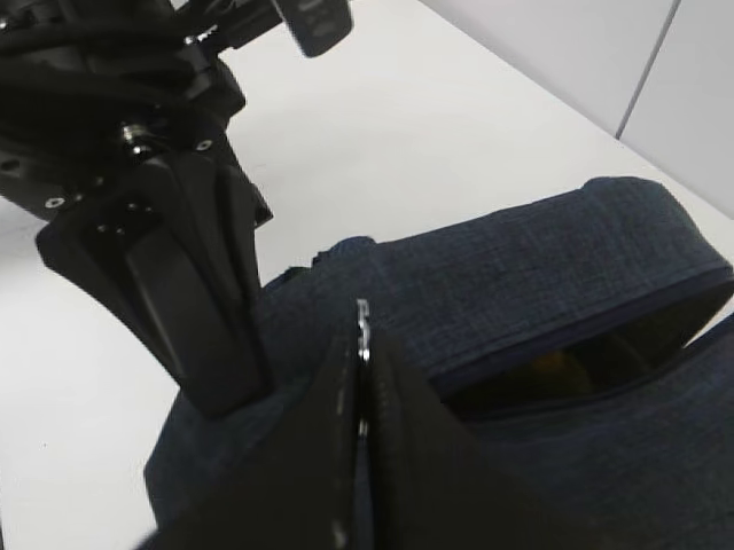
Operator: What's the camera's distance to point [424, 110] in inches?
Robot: 24.7 inches.
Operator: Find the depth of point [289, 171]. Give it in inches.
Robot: 21.7 inches.
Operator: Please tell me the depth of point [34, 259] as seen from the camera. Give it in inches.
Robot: 18.5 inches.
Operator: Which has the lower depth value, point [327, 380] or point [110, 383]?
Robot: Point [327, 380].
